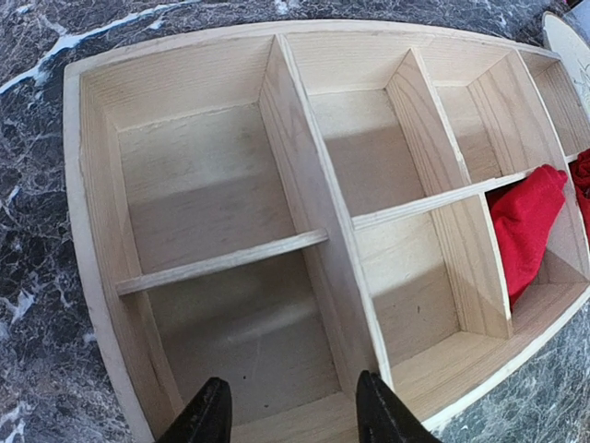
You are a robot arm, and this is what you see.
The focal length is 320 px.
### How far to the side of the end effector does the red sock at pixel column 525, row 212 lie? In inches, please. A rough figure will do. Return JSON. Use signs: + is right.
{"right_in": 5}

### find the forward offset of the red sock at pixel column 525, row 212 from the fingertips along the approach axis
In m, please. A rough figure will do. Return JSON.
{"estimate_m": 0.06}

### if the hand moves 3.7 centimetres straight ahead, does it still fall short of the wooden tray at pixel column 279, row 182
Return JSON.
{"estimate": true}

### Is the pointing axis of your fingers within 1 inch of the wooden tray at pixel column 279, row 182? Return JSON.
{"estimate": false}

